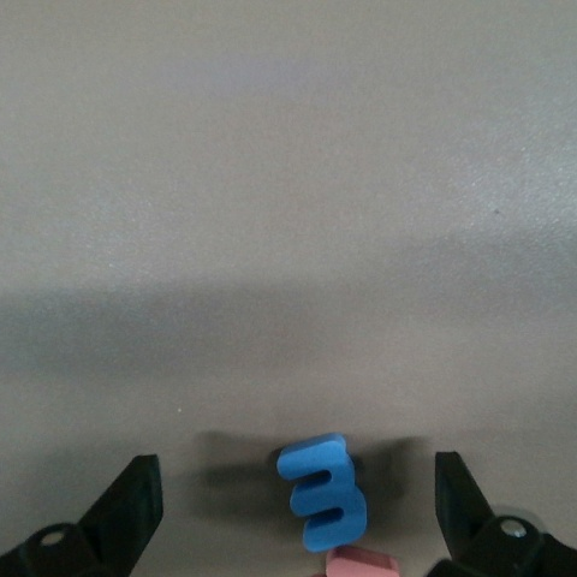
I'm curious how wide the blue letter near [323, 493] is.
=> 2.4 centimeters.
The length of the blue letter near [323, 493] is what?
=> 3.8 centimeters.
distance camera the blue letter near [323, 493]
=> 15.9 centimeters.
